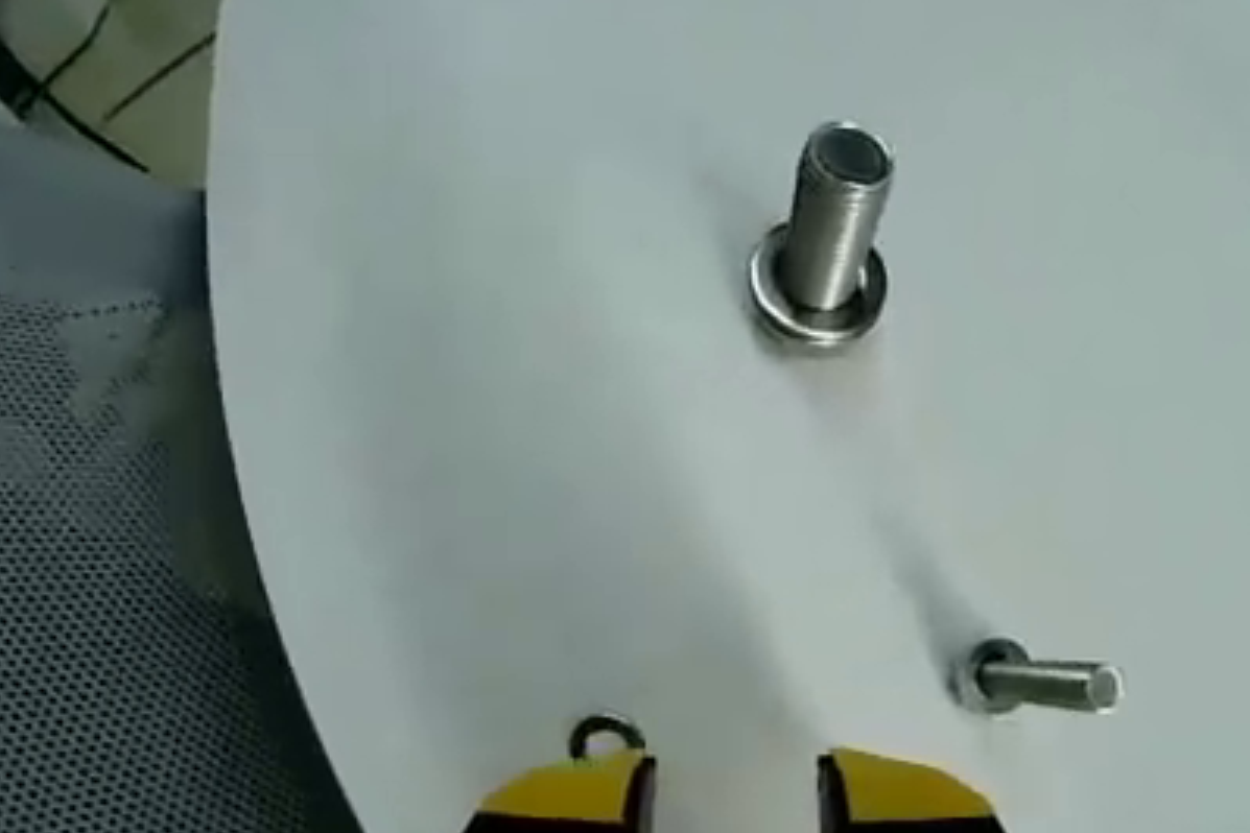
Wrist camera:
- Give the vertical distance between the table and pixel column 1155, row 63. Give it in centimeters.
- about 0.0 centimeters
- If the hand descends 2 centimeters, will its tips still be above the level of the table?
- yes
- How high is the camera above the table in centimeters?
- about 16.8 centimeters
